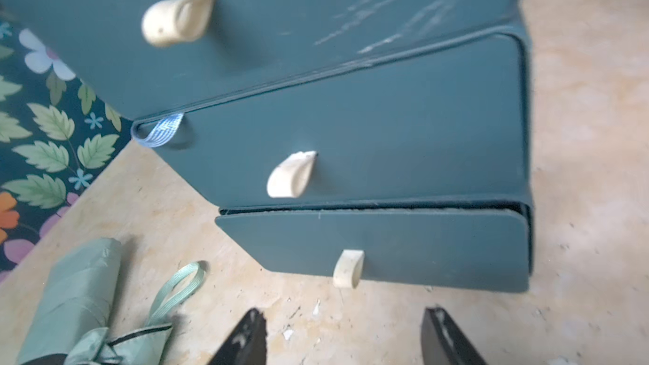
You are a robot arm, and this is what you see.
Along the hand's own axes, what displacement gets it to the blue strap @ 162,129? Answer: Left: 8.2 centimetres, then up: 2.8 centimetres, then forward: 7.4 centimetres
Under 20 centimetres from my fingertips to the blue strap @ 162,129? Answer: Yes
